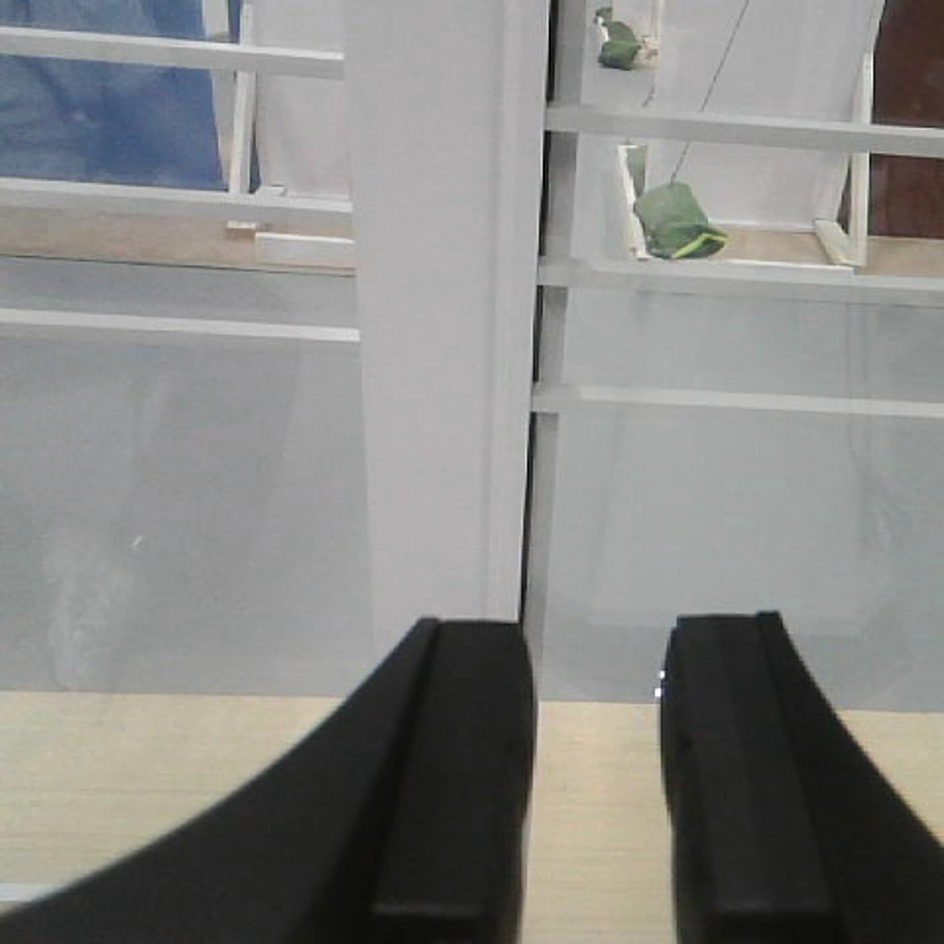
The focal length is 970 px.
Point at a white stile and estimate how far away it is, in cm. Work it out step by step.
Location: (443, 295)
Opposite edges: (358, 325), (531, 325)
Span in the image = 531 − 358 = 173 px
True span ≈ 7.4 cm
Depth = focal length × true span ÷ span in the image = 970 × 7.4 ÷ 173 = 41.5 cm
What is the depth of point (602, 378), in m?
0.496
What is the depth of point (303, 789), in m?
0.079
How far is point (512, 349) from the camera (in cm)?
42.8
